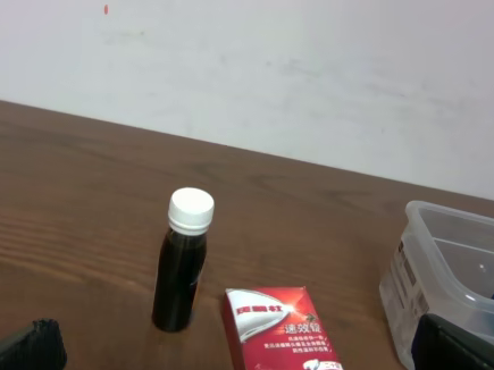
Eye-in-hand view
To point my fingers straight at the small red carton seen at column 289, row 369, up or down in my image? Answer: down
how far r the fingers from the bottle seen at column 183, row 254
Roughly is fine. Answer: 16 centimetres
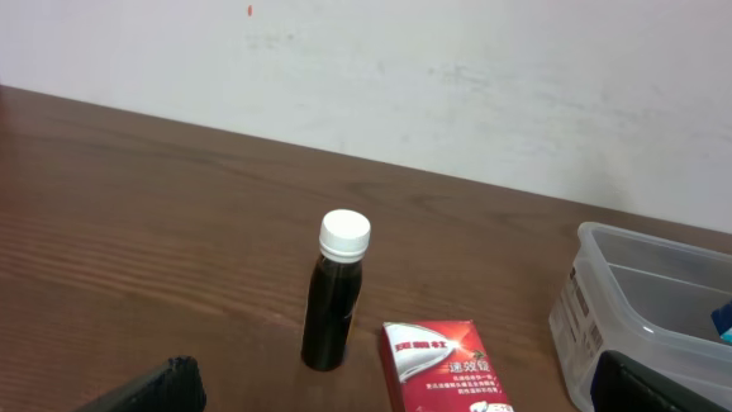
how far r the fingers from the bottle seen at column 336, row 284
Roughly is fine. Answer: 16 centimetres
